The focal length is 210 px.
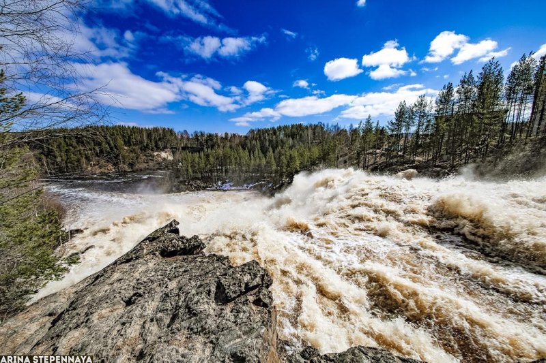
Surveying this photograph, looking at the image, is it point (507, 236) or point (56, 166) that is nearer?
point (56, 166)

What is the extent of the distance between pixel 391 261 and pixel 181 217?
877 inches

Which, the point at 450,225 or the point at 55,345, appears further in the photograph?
the point at 450,225

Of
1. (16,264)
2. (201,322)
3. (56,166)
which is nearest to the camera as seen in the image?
(56,166)

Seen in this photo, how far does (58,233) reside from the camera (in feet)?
40.4

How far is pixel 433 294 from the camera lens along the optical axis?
22.3 feet

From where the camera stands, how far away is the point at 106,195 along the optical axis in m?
43.1

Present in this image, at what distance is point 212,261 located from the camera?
22.3ft

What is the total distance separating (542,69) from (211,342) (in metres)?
52.9

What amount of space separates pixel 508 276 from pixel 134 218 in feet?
93.0

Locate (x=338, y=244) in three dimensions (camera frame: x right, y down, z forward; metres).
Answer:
(3.14, 3.00, 10.21)

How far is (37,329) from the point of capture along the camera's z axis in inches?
182

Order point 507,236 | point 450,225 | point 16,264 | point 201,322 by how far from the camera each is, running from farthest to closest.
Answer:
point 450,225
point 507,236
point 16,264
point 201,322

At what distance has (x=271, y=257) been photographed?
30.8 feet

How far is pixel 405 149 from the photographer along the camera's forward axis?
1908 inches

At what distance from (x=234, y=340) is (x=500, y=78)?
53618 mm

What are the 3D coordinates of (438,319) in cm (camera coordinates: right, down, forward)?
(475, 397, 614)

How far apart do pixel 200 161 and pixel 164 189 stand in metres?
21.2

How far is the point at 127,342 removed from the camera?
4062 millimetres

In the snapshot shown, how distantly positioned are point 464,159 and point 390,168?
12552mm

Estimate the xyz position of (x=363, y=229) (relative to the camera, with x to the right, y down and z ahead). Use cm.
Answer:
(483, 259, 1144)

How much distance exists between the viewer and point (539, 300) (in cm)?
629
